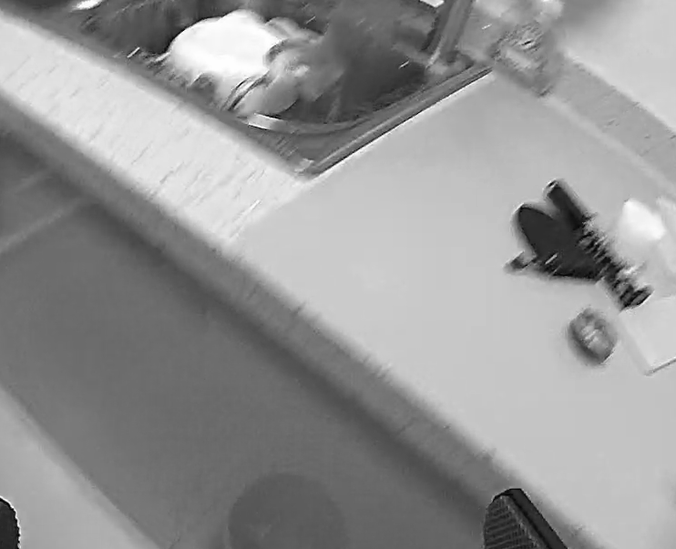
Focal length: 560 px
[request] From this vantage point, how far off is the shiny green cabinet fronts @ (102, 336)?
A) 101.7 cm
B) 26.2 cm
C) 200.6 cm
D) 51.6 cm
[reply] D
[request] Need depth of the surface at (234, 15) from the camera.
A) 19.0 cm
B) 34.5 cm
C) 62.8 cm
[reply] C
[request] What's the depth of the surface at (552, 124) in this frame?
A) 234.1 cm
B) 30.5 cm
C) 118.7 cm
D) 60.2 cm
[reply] D
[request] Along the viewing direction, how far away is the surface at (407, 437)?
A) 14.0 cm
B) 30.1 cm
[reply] B
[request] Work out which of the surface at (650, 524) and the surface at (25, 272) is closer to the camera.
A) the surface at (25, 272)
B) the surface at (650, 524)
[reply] B
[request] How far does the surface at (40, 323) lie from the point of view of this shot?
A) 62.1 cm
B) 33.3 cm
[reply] A
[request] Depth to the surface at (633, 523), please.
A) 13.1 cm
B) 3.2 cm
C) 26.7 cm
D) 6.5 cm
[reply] C
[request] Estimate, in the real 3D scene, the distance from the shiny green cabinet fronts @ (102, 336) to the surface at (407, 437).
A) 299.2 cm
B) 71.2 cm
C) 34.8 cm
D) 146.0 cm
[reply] C
